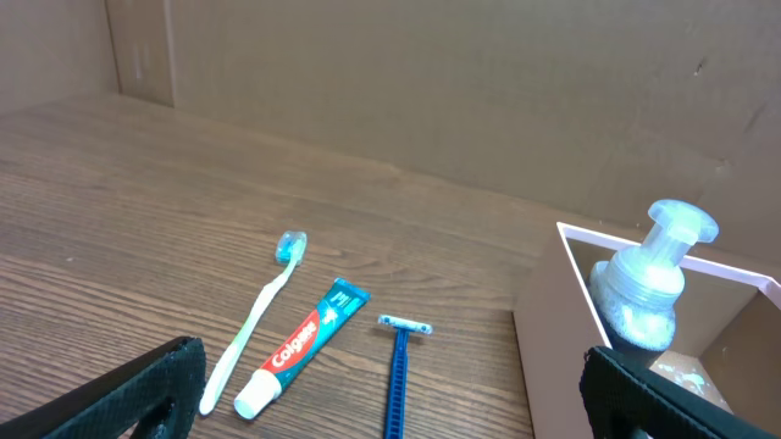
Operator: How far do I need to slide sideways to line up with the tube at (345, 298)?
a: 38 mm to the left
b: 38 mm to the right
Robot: a
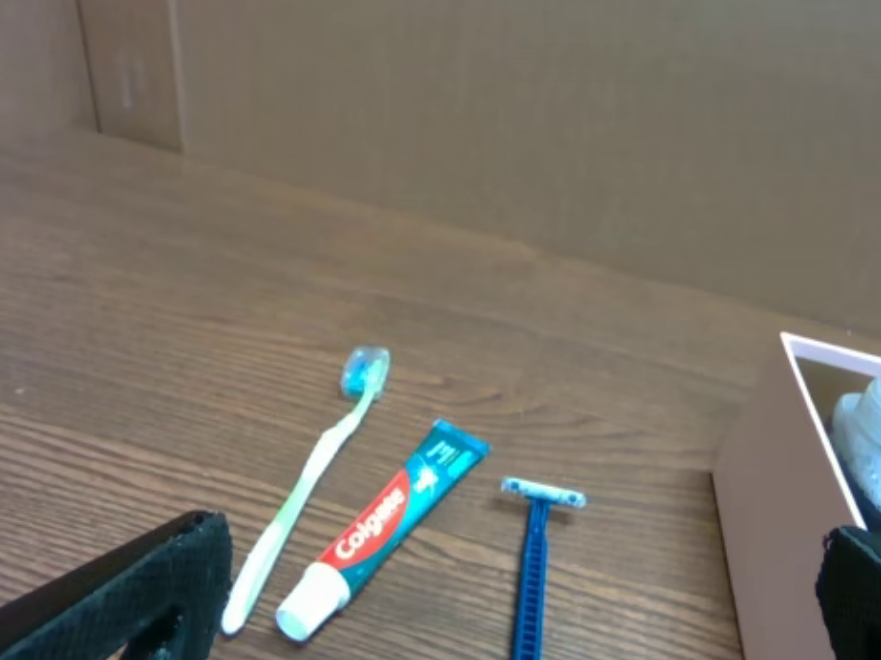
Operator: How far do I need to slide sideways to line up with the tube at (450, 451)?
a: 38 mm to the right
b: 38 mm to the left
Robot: b
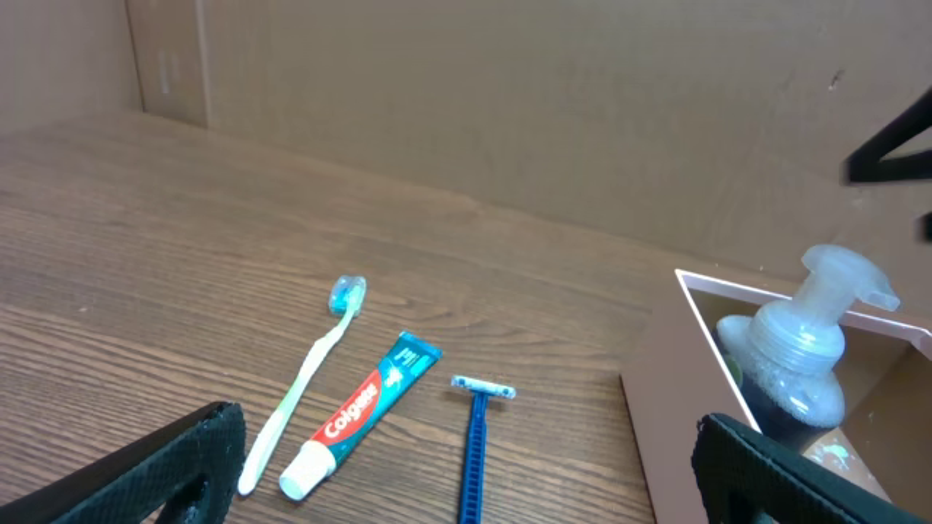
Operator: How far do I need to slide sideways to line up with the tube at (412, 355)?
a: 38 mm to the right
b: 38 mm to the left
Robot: b
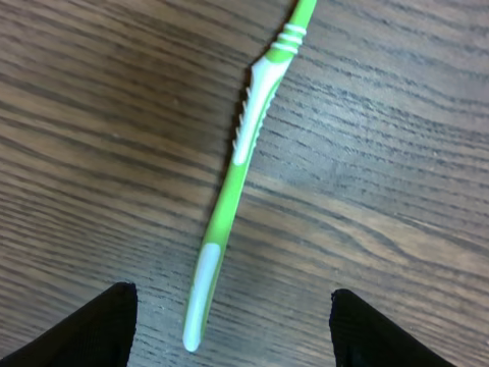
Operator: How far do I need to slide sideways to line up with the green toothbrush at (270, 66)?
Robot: 15 mm to the right
